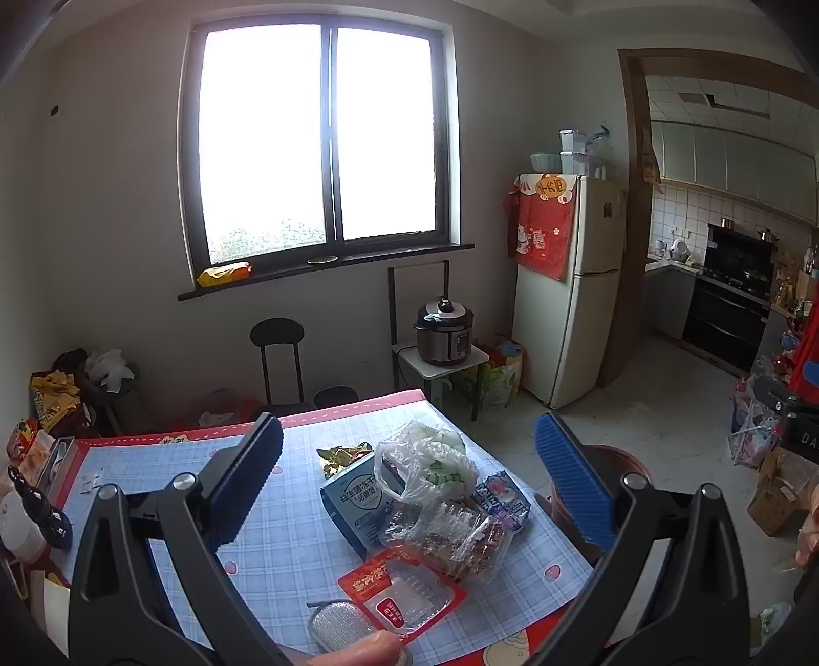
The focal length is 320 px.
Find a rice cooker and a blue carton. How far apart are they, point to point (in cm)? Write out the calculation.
Rice cooker: pixel (445, 322), depth ≈ 141.9 cm
Blue carton: pixel (353, 500), depth ≈ 45.5 cm
Gap across the image ≈ 39.7 cm
Depth gap = 141.9 − 45.5 = 96.4 cm
Distance = √(gap across the image² + depth gap²) = √(39.7² + 96.4²) = 104.3 cm
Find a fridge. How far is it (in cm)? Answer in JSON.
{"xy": [561, 327], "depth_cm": 159.9}
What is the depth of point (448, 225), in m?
1.818
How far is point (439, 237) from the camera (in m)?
1.840
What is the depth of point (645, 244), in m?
1.614
